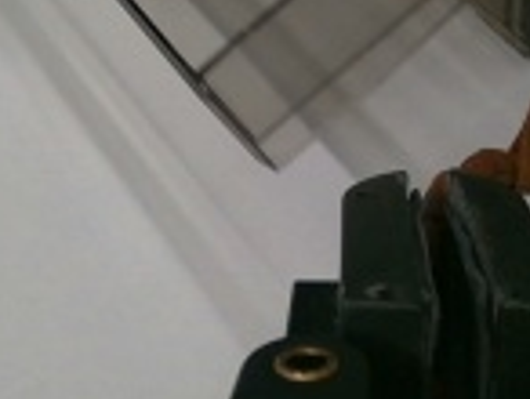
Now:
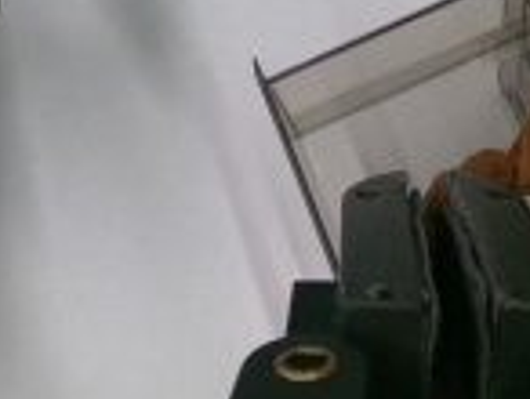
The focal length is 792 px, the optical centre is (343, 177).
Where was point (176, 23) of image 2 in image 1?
out of view
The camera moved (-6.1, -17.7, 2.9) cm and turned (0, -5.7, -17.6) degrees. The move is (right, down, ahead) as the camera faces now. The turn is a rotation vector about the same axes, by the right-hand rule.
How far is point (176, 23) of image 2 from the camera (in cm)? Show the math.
Match in image 1: out of view, so can't triangulate
Depth by eye ≈ 27.9 cm
